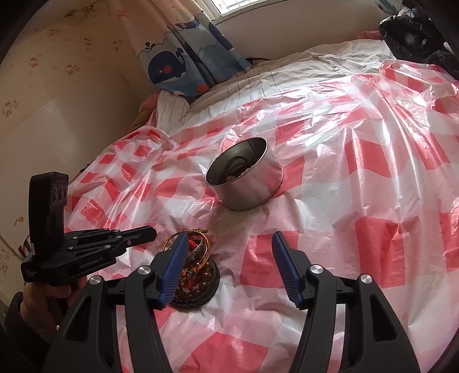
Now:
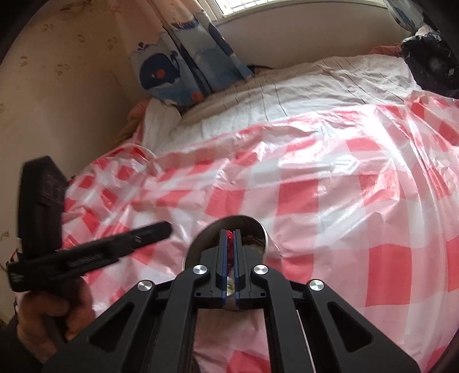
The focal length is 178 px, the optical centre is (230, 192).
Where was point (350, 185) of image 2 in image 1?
[330, 122]
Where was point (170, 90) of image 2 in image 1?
[177, 83]
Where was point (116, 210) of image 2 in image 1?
[134, 181]
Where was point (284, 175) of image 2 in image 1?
[279, 123]
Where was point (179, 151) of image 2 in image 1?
[192, 126]
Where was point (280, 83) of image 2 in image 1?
[275, 70]
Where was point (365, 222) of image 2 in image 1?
[338, 133]
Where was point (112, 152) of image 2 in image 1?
[129, 135]
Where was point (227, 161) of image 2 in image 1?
[234, 125]
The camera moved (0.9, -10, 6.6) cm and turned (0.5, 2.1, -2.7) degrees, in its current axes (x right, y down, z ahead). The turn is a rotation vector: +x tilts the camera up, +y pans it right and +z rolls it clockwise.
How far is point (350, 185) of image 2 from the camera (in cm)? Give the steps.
Match in image 1: (330, 122)
Lens distortion: too large to triangulate
Depth ≈ 18.0 cm
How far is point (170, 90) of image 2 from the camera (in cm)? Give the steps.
Match in image 1: (177, 83)
Lens distortion: too large to triangulate
Depth ≈ 75.2 cm
